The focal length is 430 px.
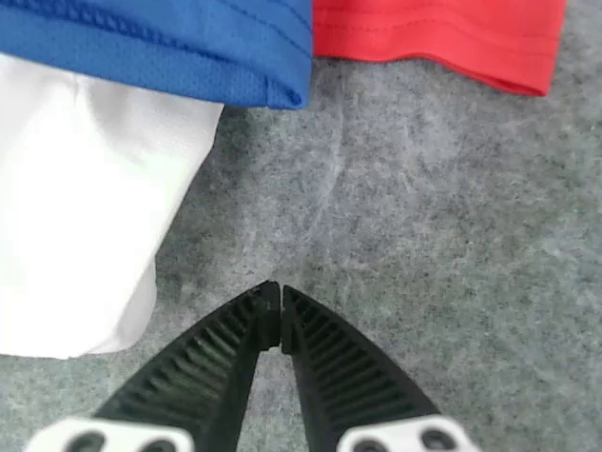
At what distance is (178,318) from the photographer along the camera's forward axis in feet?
0.462

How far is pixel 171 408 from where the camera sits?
0.264 ft

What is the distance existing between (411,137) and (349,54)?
3.4cm

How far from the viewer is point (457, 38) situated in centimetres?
13.3

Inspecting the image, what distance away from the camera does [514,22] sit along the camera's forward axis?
0.433ft

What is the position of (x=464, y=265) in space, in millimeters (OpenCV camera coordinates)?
(51, 13, 134)

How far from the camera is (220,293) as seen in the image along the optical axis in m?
0.140

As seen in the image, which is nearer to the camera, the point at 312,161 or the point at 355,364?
the point at 355,364

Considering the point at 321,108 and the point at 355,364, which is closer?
the point at 355,364

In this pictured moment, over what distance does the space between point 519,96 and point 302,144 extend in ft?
0.235

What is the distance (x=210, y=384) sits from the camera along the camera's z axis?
8.7 centimetres

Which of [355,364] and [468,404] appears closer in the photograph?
[355,364]

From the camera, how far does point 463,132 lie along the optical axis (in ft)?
0.452

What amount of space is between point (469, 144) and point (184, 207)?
95 mm

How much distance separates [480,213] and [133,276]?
10.5 centimetres

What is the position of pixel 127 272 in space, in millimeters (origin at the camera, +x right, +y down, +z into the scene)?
(-46, 12, 116)

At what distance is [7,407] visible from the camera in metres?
0.143

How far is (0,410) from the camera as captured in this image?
144 millimetres

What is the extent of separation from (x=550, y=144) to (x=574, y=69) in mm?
26

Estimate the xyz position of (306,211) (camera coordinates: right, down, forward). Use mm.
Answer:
(2, -5, 140)
